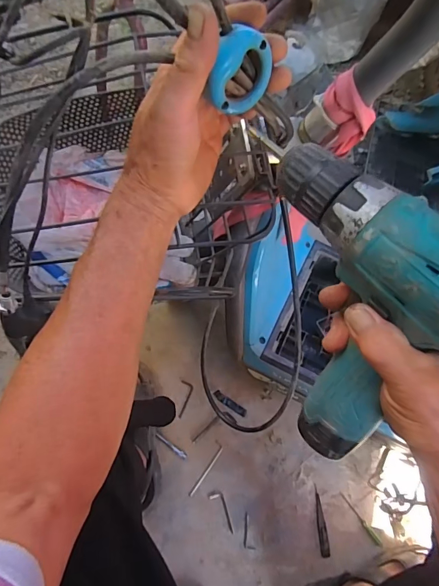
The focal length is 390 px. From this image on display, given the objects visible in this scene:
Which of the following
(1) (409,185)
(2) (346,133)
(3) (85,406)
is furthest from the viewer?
(1) (409,185)

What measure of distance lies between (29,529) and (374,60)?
1.340ft

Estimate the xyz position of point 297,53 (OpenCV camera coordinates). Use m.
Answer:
(0.243, -0.744, 1.223)

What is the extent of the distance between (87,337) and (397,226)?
0.21 metres

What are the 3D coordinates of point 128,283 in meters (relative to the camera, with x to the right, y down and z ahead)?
(-0.067, -0.007, 0.290)

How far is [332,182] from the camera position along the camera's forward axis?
22.8 centimetres

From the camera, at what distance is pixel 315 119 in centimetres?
37.6

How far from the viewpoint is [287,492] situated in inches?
30.62

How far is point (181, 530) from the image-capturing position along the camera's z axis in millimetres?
756

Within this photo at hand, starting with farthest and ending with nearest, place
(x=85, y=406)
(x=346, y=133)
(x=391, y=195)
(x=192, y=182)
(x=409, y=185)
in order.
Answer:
(x=409, y=185)
(x=346, y=133)
(x=192, y=182)
(x=85, y=406)
(x=391, y=195)

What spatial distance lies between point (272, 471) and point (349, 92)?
696 mm

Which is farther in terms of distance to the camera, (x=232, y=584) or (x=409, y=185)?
(x=409, y=185)

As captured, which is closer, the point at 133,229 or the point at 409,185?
the point at 133,229

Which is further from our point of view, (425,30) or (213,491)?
(213,491)

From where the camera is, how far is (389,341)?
223 millimetres

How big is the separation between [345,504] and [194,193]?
2.419 feet

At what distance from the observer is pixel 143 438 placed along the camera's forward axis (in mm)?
741

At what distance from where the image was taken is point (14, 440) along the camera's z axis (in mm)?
253

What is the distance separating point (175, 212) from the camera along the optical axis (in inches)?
12.10

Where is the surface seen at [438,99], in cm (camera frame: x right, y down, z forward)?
(57.5, -50.6, 103.2)

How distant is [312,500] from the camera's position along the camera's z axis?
0.78m

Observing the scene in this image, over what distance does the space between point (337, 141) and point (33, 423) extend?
347mm

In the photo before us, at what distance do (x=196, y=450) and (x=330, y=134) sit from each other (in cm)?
65.0
